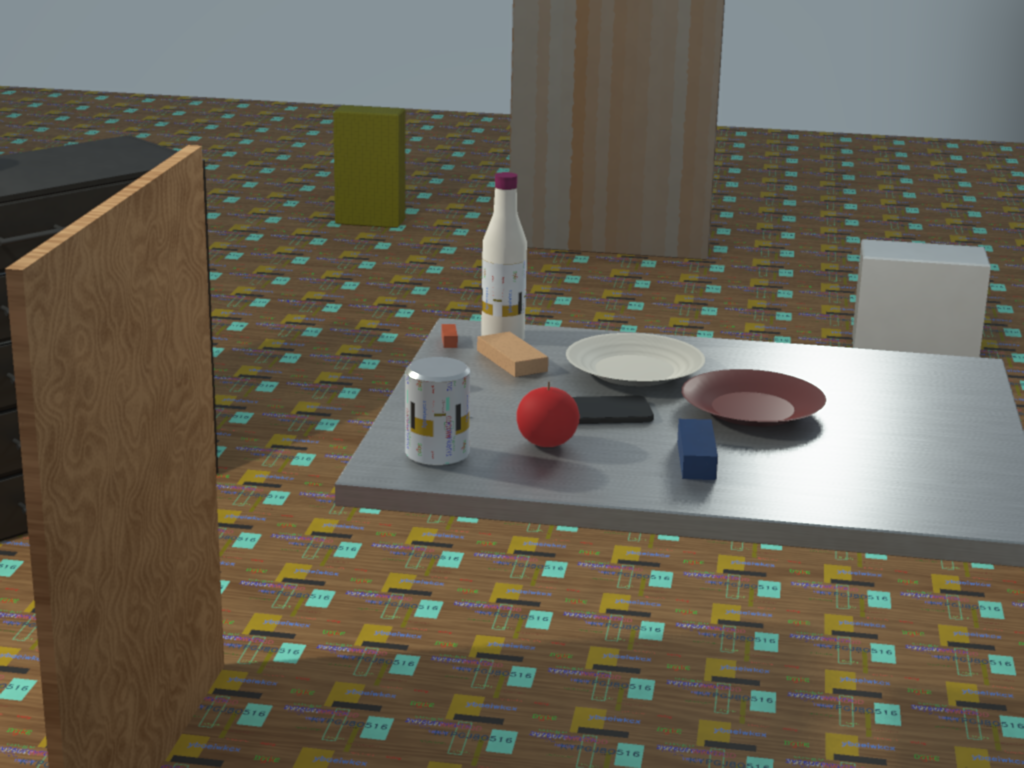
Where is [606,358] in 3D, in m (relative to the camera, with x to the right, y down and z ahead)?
(0.127, -0.034, 2.340)

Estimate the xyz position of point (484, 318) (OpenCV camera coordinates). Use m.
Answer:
(-0.038, -0.090, 2.399)

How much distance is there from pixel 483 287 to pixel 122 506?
1.850 ft

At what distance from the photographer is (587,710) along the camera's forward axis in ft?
8.774

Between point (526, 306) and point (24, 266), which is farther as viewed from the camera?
point (526, 306)

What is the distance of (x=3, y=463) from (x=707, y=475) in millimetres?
1600

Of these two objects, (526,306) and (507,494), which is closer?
(507,494)

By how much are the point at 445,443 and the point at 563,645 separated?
0.956 meters

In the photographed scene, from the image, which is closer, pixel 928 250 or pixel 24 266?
pixel 24 266

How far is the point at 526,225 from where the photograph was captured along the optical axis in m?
4.957

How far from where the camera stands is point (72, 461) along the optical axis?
209.6 centimetres

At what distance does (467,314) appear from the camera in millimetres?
4423

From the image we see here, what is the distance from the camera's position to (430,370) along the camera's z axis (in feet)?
6.505

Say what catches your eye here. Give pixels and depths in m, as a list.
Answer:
- bottle (504, 263): 2.355 m
- plate (754, 396): 2.221 m

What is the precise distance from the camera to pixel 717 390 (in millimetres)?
2227

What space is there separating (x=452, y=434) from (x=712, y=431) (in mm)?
307

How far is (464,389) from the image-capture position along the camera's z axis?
1.982m

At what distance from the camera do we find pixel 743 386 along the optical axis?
7.354ft
